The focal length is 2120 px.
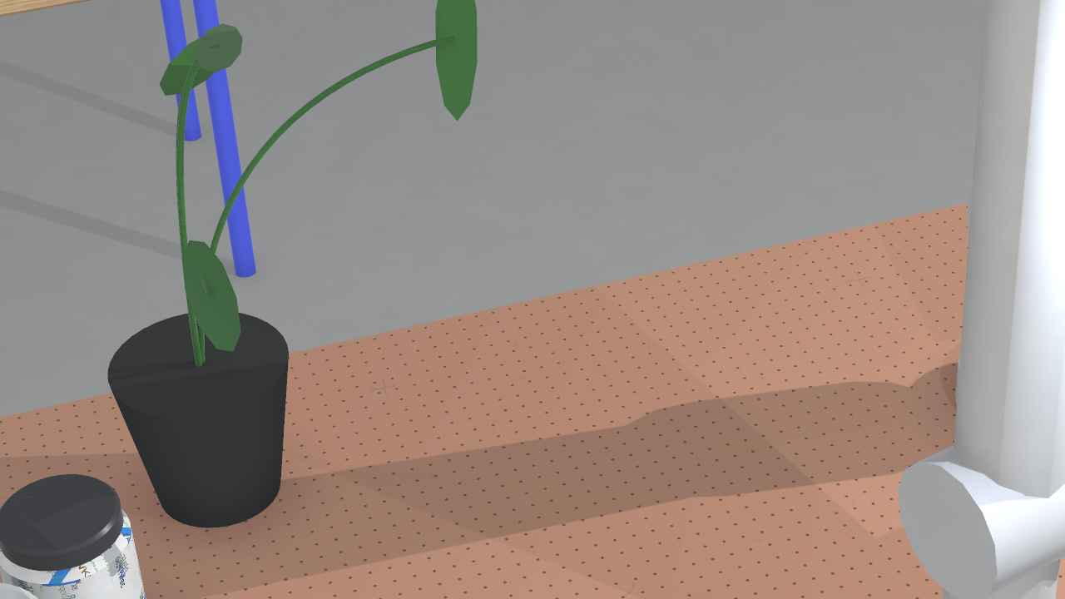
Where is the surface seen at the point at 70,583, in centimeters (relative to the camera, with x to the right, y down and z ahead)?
(-25.7, 15.8, 117.7)

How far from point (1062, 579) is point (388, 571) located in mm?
402

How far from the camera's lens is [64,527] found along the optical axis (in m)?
1.184

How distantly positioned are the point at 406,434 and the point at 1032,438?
1.598ft

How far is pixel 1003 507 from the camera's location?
1.051m

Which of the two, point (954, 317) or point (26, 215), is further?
point (26, 215)

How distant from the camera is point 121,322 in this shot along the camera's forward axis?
270.5 centimetres

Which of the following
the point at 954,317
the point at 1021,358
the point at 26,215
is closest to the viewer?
the point at 1021,358

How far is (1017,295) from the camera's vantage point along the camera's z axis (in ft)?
3.256

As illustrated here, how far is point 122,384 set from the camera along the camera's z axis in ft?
4.229

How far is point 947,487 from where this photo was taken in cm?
106.6

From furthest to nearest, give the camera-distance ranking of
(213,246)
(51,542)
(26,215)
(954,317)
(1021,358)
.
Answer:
(26,215) → (954,317) → (213,246) → (51,542) → (1021,358)

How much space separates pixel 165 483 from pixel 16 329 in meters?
1.461

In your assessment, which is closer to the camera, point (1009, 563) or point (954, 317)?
point (1009, 563)

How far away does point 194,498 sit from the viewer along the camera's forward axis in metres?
1.310

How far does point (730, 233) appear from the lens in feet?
9.202

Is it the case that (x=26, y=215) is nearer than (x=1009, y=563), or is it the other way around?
(x=1009, y=563)

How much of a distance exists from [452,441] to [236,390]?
17.2 centimetres

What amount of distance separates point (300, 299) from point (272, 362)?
1.433 m

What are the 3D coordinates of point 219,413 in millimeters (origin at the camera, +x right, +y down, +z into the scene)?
(-186, 68, 1261)

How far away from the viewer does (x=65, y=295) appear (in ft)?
9.059

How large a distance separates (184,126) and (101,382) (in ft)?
4.739

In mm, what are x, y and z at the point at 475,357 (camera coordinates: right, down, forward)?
(-39, 40, 1464)
